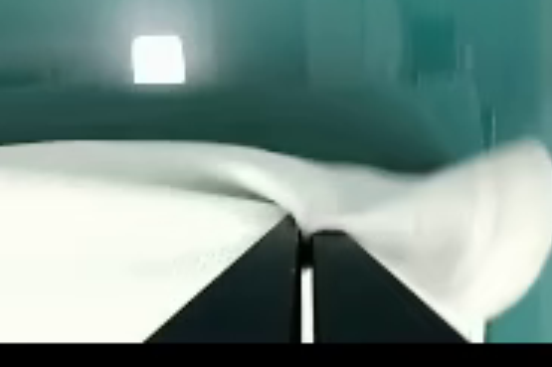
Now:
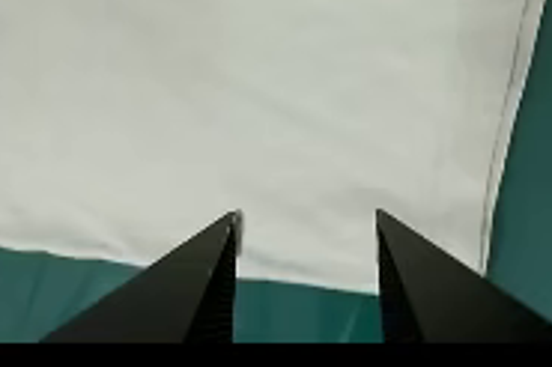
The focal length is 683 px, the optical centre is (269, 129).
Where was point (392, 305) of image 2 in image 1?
on the gripper
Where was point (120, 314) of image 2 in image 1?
on the gripper
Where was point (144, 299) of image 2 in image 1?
on the gripper
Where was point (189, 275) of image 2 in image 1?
on the gripper
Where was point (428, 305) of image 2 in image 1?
on the gripper
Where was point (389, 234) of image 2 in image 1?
on the gripper
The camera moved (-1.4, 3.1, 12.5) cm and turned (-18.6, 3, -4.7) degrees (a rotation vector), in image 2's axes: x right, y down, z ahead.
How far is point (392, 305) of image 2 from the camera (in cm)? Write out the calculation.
Match in image 1: it moves with the camera, so can't triangulate
Depth ≈ 14.6 cm
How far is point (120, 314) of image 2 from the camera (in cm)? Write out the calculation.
Match in image 1: it moves with the camera, so can't triangulate
Depth ≈ 11.2 cm
